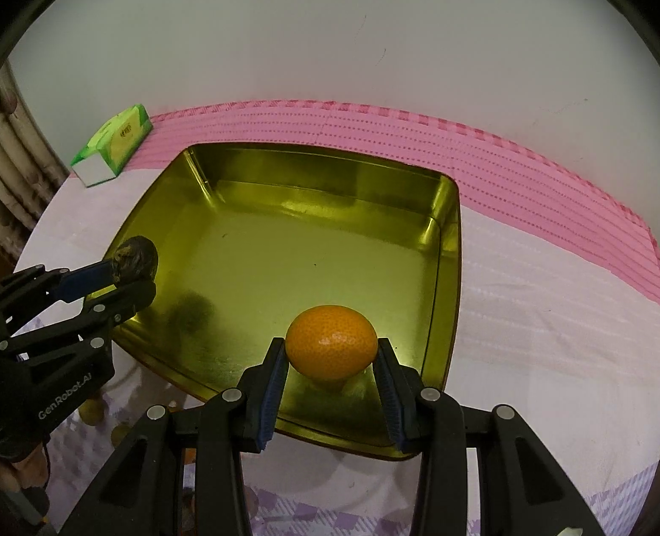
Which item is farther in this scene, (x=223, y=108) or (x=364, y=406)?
(x=223, y=108)

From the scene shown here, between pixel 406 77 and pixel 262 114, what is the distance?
193 millimetres

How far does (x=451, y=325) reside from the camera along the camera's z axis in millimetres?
112

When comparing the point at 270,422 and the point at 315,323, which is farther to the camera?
the point at 315,323

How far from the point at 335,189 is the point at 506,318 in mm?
171

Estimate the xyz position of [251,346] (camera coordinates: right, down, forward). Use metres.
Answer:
(-0.052, 0.051, 0.161)

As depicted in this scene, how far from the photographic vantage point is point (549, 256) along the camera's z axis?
0.598ft

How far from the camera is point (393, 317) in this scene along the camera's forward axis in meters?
0.17

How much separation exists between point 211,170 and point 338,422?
239 mm

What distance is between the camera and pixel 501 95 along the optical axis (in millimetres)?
217

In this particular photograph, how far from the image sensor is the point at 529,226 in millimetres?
199

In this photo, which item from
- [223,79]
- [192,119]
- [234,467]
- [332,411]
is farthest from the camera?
[192,119]

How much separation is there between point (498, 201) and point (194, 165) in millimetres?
296

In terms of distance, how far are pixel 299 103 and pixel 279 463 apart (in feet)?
1.27

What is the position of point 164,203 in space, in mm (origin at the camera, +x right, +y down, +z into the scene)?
(-147, -59, 195)

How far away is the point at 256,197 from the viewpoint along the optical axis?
0.731 ft

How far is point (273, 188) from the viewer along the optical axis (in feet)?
0.74

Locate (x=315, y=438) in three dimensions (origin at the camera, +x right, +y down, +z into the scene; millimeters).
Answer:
(-6, 70, 92)

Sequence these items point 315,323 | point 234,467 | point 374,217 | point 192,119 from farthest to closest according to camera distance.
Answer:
point 192,119
point 374,217
point 315,323
point 234,467

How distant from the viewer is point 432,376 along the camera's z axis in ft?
0.40

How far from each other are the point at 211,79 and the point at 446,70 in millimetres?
335

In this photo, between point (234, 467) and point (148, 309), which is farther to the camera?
point (148, 309)

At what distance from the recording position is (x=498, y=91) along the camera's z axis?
0.702 feet
